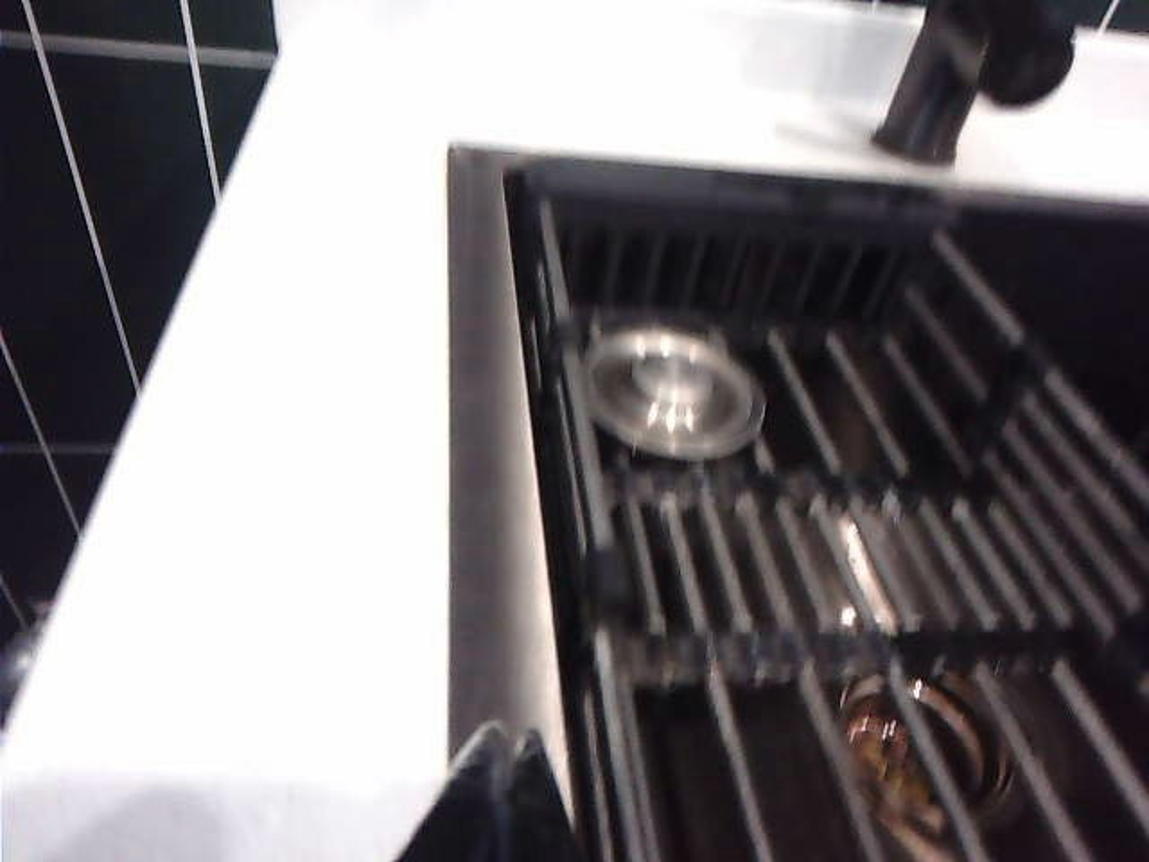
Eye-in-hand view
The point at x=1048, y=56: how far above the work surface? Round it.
about 8 cm
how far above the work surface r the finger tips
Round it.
about 7 cm
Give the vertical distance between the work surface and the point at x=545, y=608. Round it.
about 0 cm
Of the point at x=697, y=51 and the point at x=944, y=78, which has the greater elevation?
the point at x=944, y=78
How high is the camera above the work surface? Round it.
about 16 cm
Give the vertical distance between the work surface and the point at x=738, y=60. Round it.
about 2 cm
